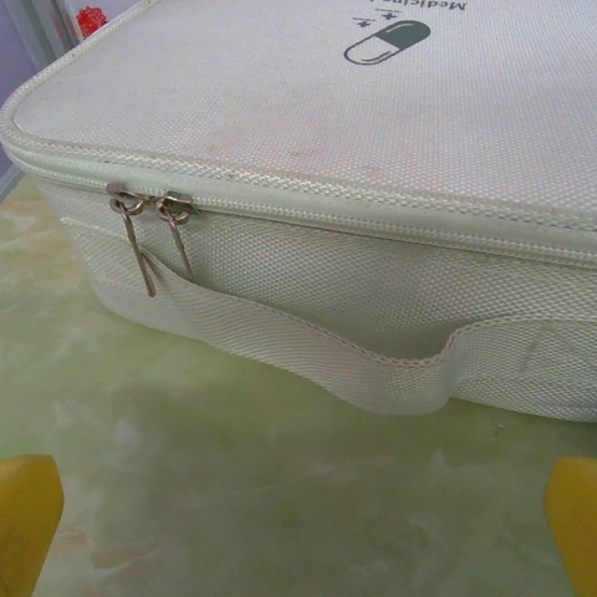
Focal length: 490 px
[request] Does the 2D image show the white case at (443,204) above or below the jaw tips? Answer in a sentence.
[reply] In the 2D image, the white case at (443,204) is above the jaw tips.
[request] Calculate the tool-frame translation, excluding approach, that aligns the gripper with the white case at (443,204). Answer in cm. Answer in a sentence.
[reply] The gripper should go 3.4 cm right and 3.4 cm up.
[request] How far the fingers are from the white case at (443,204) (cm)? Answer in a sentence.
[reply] It measures 6.8 cm.
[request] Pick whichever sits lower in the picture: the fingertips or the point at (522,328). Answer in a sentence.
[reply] In the picture, the fingertips appear lower than the point at (522,328).
